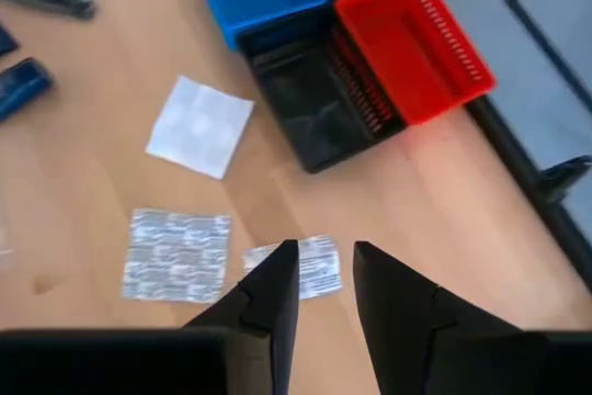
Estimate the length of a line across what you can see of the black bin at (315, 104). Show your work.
Physical span ≈ 10.4 cm
Opposite edges: (272, 108), (363, 59)
Apparent span = sqrt((363 - 272)^2 + (108 - 59)^2) = 103 px
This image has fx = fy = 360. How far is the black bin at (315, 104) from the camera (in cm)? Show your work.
Depth = focal length * physical span / apparent span = 360 * 10.4 / 103 = 36.3 cm
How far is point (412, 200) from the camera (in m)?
0.376
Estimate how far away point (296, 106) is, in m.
0.382
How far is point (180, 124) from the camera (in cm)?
36.3
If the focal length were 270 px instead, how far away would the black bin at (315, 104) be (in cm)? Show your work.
Depth = focal length * physical span / apparent span = 270 * 10.4 / 103 = 27.3 cm
